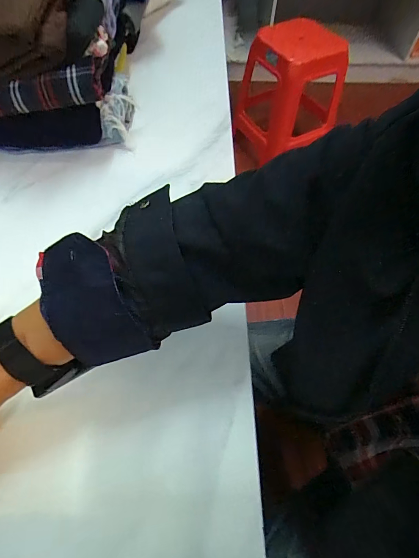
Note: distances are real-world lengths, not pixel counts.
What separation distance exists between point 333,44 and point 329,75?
0.365 ft

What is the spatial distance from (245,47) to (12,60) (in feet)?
6.957

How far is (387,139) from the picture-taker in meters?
0.284

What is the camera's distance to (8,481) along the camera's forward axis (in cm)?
32.5

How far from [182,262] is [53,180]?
1.292ft

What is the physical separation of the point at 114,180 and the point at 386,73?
218.1 centimetres

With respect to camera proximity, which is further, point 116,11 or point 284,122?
point 284,122

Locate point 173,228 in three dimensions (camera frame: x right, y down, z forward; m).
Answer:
(-0.031, -0.043, 0.284)

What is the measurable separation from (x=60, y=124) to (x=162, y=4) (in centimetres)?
59.2

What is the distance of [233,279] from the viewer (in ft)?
0.991

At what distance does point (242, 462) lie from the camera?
13.51 inches

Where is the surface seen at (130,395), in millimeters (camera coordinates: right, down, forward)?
(-89, 131, 373)

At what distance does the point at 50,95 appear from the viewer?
488mm

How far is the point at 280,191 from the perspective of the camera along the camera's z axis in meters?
0.292

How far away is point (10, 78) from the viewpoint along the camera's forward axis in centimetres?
48.1

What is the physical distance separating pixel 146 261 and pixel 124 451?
211 mm

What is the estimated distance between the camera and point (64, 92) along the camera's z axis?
1.607ft

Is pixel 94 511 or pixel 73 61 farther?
pixel 73 61

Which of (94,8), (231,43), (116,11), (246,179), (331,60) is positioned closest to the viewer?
(246,179)

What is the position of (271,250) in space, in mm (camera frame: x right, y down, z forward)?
(58, -27, 310)

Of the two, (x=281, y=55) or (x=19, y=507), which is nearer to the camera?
(x=19, y=507)

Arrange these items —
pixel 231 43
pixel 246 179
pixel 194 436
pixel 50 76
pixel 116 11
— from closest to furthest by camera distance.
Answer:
pixel 246 179, pixel 194 436, pixel 50 76, pixel 116 11, pixel 231 43

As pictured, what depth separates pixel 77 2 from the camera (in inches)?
20.53
